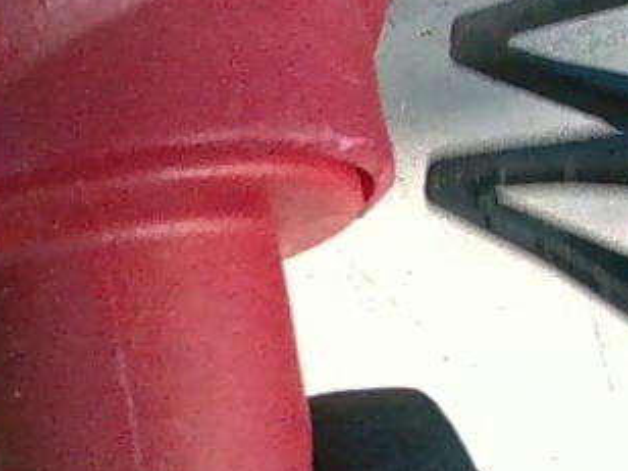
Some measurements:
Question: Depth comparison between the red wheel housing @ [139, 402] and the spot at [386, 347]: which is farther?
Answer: spot at [386, 347]

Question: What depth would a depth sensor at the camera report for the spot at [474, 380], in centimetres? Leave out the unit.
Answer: 34.1

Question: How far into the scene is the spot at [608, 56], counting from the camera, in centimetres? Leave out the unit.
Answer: 42.0

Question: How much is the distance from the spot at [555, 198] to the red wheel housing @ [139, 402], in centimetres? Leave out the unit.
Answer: 34.5

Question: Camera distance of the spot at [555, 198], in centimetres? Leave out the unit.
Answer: 38.2

